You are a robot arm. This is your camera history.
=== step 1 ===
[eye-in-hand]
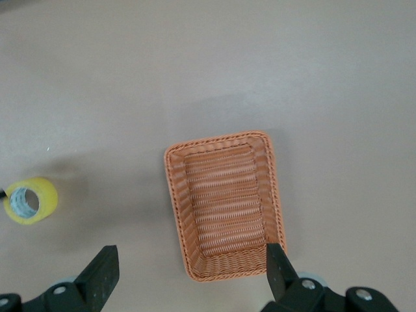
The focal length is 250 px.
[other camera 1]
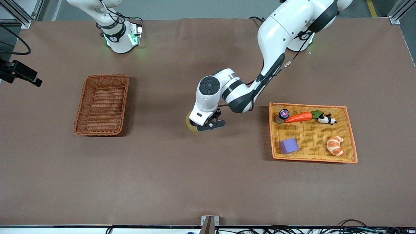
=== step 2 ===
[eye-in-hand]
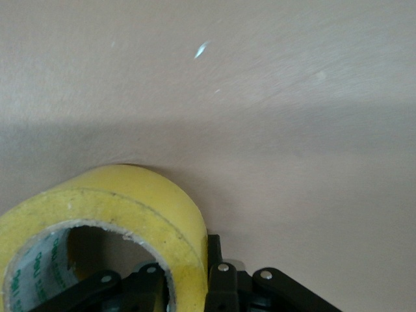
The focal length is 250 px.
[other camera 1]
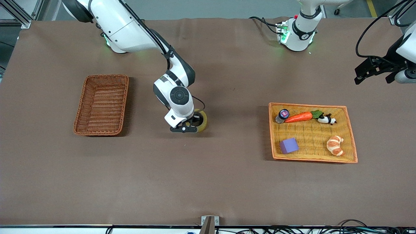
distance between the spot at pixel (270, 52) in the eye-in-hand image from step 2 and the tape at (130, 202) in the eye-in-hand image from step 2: 110 millimetres
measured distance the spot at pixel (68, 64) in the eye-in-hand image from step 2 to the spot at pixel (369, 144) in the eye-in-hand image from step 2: 184 millimetres
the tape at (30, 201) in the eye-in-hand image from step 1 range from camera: 647 millimetres
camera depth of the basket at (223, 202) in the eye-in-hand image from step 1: 630 millimetres
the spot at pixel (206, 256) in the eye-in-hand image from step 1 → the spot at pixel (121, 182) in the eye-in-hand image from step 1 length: 290 millimetres
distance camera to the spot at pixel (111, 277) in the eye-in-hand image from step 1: 138 millimetres
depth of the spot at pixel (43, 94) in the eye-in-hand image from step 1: 616 millimetres
